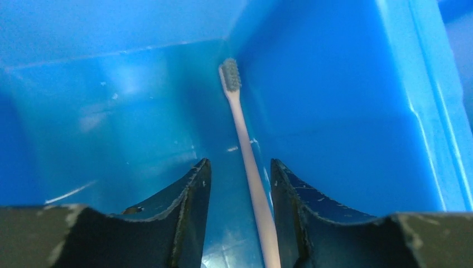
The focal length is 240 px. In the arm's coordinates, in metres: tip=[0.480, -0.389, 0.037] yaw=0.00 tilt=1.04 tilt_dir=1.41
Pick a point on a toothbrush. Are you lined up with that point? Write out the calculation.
Toothbrush: at (228, 72)
Where the gripper would land, going straight down: (236, 165)
Offset right in the image ≈ -0.008 m
Offset up in the image ≈ 0.060 m
Image right, in the arm's axes = (cos(yaw), sin(yaw)) = (cos(0.00), sin(0.00)) = (1.000, 0.000)
Image up, in the arm's axes = (-sin(yaw), cos(yaw)) = (0.000, 1.000)
Move = offset right · image right + offset up · image up = -0.008 · (1.000, 0.000) + 0.060 · (0.000, 1.000) = (-0.008, 0.060) m
New position = tip + move = (0.480, -0.389) + (-0.008, 0.060) = (0.472, -0.329) m
Distance to move = √((-0.008)² + 0.060²) = 0.061 m
Lined up (within 0.02 m)? 0.061 ≥ 0.02, so no
